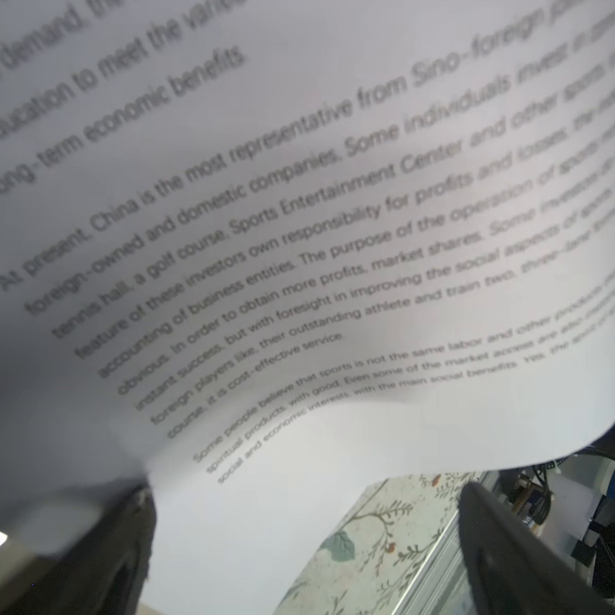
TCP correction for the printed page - 1.8 centimeters left; 6.4 centimeters up
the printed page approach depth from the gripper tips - 1.3 centimeters
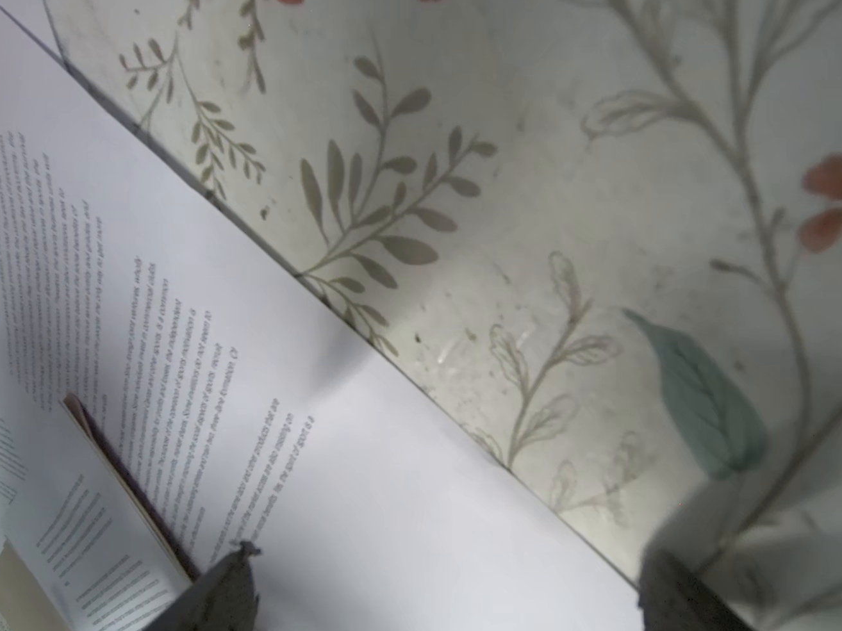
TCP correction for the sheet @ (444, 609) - 0.1 centimeters left; 4.1 centimeters down
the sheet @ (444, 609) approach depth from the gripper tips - 2.0 centimeters
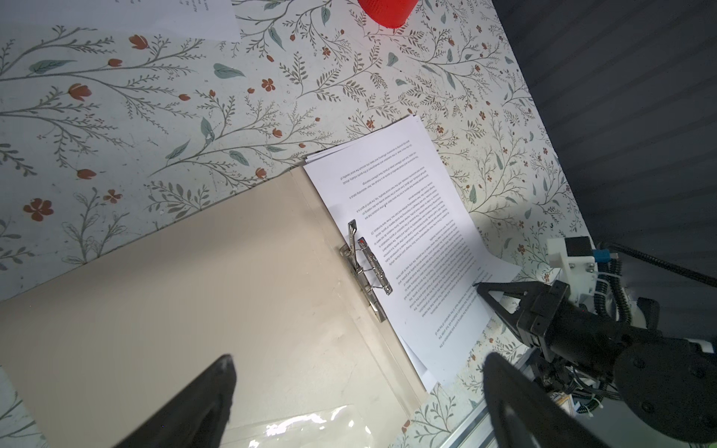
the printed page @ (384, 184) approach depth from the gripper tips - 27.6 centimeters
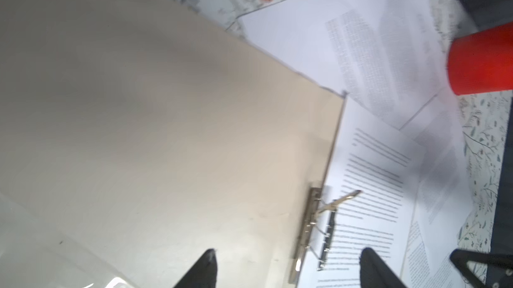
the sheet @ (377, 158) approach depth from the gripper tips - 19.6 centimeters
